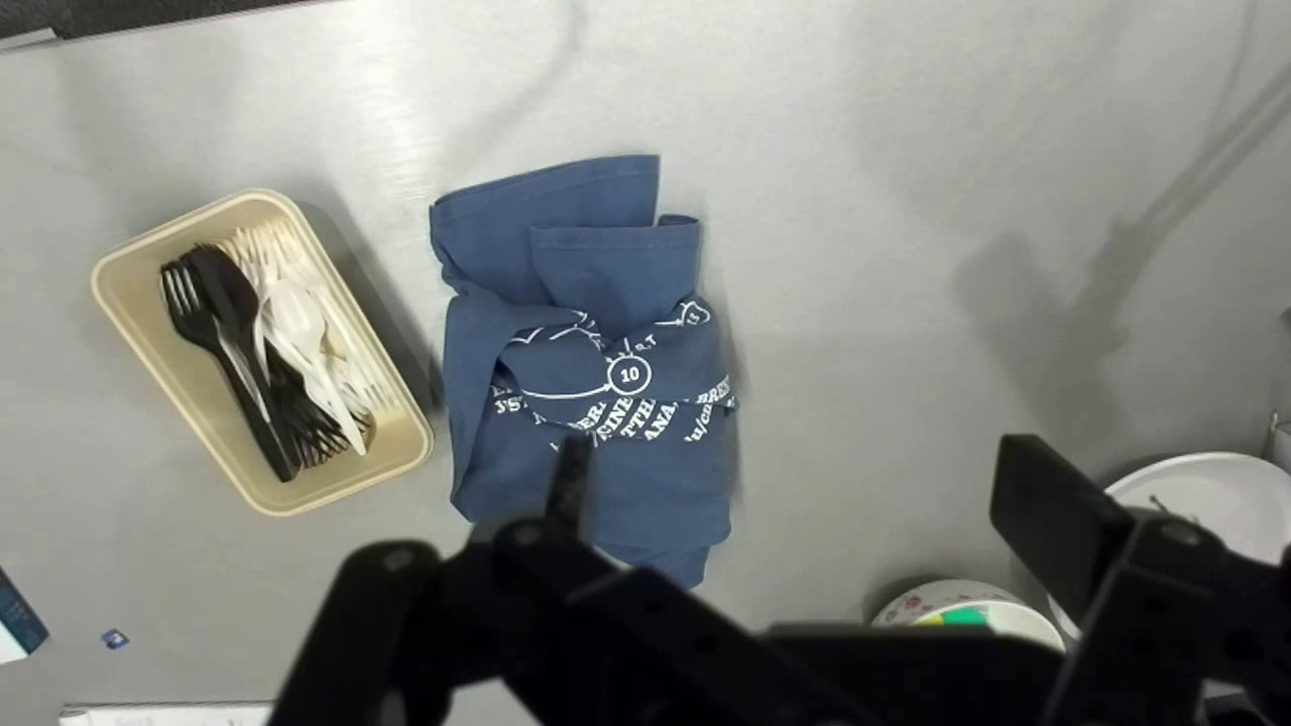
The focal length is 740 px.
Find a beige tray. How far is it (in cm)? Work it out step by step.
Location: (182, 364)
Edge pixels: (176, 219), (345, 495)
Span in the image = sqrt((345 - 176)**2 + (495 - 219)**2) = 324 px
Actual span ~ 21.7 cm
Depth = focal length * actual span / span in the image = 740 * 21.7 / 324 = 49.6 cm
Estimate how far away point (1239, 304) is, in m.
0.595
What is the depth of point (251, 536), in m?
0.621
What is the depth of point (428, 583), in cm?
10.5
